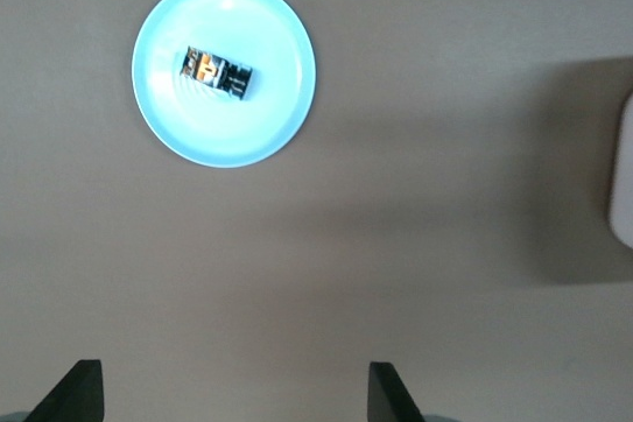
(1) is the light blue plate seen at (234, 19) more right than the gripper fingers
Format: JSON
Solution: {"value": false}
(2) Project the fingertip-to-light blue plate vector onto the approach axis: how long is it? In cm, please. Format: JSON
Solution: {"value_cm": 31}
(3) Where does the light blue plate lie vertically with respect to the gripper's line of approach, according to the wrist camera? In cm, please. Format: JSON Positive means up.
Solution: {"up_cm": 23}
